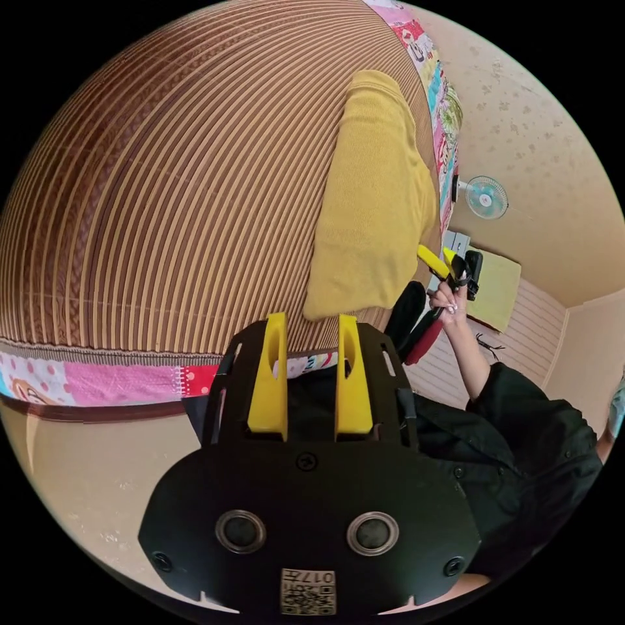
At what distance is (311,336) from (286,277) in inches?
4.75

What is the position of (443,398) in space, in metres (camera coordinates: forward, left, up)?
(2.239, -1.962, -1.199)

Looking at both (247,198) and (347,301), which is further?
(347,301)

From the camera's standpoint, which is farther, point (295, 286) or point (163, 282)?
point (295, 286)

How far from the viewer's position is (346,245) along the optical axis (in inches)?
7.92

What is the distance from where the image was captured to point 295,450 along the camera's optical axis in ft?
0.163

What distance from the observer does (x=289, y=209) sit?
0.171 metres

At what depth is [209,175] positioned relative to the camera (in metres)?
0.103

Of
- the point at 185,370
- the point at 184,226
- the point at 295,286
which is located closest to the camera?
the point at 184,226

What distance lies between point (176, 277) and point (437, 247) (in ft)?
4.821

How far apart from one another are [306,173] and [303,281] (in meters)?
0.131

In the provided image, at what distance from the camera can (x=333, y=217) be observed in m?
0.192

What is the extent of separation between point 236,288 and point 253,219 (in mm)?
69

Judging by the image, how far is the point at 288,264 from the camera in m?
0.203

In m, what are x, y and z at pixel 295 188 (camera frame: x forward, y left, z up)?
(0.163, 0.021, 0.138)

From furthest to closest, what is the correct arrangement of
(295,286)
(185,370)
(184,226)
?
(295,286) > (185,370) > (184,226)

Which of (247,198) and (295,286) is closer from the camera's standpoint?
(247,198)

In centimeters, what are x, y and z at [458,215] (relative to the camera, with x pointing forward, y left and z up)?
(150.9, -164.8, 120.1)

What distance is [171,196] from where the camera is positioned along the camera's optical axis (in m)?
0.092

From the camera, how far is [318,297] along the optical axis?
23.2 centimetres

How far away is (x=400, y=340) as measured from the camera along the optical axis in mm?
814

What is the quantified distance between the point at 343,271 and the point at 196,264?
159mm

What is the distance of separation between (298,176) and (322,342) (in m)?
0.265
